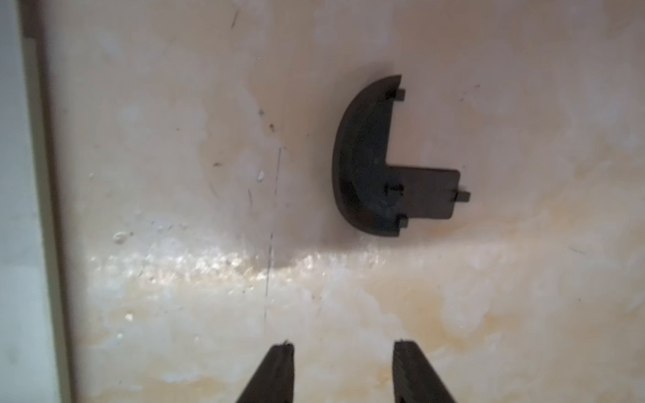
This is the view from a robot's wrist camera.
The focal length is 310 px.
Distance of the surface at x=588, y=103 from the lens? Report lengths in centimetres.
approximately 11.8 centimetres
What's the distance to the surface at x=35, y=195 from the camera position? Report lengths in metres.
approximately 0.102 metres
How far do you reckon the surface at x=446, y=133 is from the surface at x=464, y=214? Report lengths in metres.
approximately 0.034 metres
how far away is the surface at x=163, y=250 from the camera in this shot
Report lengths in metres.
approximately 0.120 metres
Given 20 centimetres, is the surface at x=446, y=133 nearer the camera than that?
yes
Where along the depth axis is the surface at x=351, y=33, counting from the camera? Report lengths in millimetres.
approximately 103 millimetres
